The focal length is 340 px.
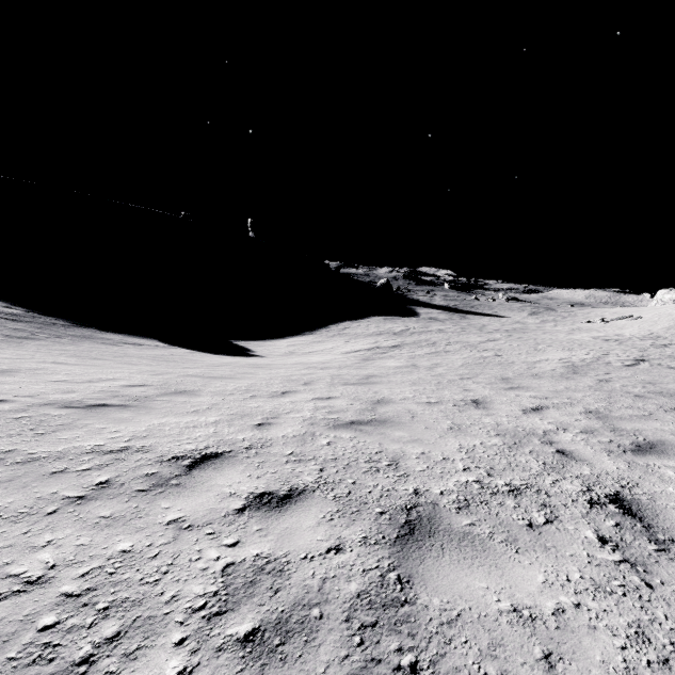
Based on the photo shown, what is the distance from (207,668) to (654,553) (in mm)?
3126

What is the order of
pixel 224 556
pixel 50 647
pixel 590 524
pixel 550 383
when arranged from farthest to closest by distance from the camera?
pixel 550 383 > pixel 590 524 > pixel 224 556 > pixel 50 647

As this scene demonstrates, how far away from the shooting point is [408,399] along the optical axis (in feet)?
23.7

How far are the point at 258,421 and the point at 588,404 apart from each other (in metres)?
7.02

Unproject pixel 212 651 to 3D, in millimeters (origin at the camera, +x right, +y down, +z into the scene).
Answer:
(-576, 1448, 1570)

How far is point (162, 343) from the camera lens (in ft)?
75.8

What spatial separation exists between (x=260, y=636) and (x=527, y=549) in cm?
194

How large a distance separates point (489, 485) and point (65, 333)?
935 inches

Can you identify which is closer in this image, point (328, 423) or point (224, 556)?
point (224, 556)

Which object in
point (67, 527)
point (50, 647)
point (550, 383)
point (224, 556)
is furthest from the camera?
point (550, 383)

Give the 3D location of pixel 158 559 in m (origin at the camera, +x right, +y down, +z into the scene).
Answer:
(-1.11, 1.38, 2.11)

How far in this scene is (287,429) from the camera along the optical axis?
4672mm

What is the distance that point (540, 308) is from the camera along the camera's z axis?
64379 millimetres

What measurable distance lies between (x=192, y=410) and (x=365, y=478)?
3.51m

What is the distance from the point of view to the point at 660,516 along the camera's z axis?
10.2 feet

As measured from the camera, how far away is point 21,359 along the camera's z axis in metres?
9.39

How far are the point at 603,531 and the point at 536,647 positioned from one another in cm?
159

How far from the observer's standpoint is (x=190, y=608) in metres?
1.78

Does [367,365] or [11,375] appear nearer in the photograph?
[11,375]

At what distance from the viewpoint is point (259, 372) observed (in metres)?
11.8

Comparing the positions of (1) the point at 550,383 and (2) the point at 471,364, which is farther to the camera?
(2) the point at 471,364

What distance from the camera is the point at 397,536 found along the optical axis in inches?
99.1

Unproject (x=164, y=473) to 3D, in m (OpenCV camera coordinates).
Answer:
(-1.61, 1.28, 3.18)
